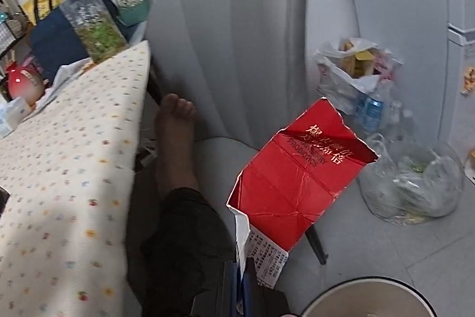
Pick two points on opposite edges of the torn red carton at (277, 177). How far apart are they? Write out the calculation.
True size ≈ 4.4 cm
Opposite edges: (253, 158), (322, 213)
Apparent size = √((322 - 253)² + (213 - 158)²) = 88 px
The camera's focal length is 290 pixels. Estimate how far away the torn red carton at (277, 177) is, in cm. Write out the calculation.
Distance from the camera = focal length × true size / apparent size = 290 × 4.4 / 88 = 14.5 cm
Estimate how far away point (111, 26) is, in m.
0.512
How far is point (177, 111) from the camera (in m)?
0.583
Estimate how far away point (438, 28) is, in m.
0.547
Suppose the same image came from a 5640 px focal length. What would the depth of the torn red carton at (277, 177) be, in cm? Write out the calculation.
Distance from the camera = focal length × true size / apparent size = 5640 × 4.4 / 88 = 282.0 cm
